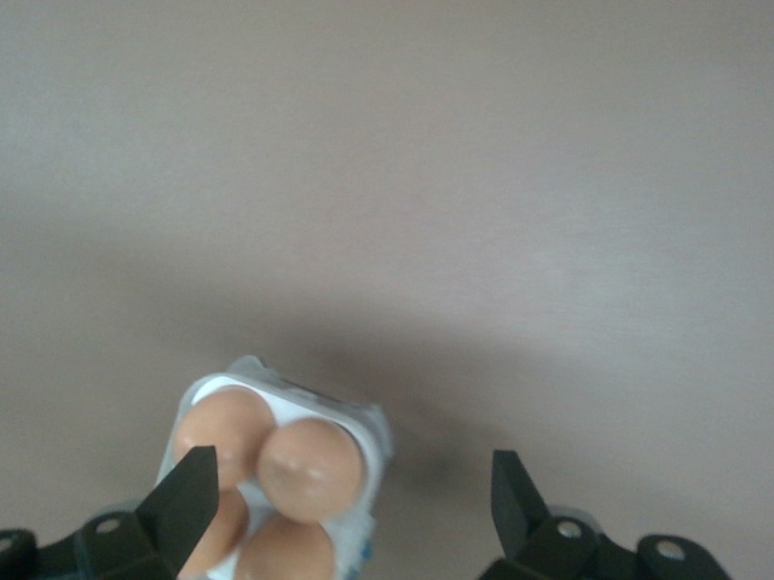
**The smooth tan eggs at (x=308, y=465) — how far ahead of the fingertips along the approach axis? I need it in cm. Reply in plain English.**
To be level with the smooth tan eggs at (x=308, y=465), the gripper must still advance 2.4 centimetres.

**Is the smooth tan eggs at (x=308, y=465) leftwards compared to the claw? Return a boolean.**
True

